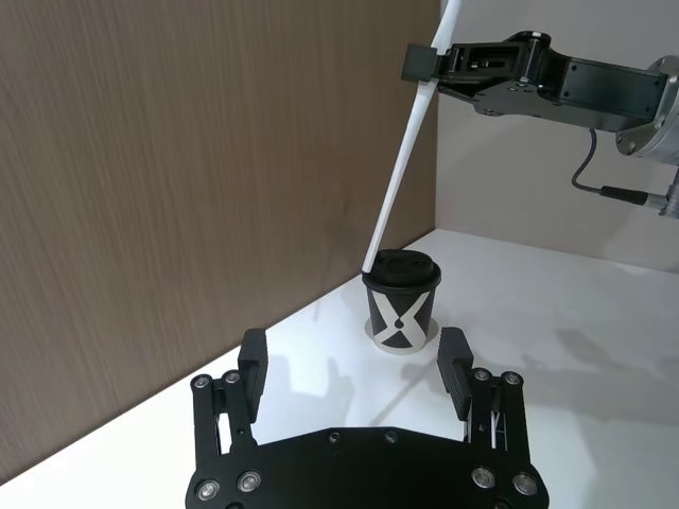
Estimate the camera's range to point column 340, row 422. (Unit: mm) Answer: 400 millimetres.
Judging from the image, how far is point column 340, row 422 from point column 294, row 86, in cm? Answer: 39.0 centimetres.
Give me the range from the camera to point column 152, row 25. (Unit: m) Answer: 0.371 metres.
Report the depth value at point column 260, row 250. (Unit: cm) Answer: 52.9 centimetres.
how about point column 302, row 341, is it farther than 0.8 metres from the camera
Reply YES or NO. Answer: NO.
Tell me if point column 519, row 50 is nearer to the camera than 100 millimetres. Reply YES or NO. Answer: NO.
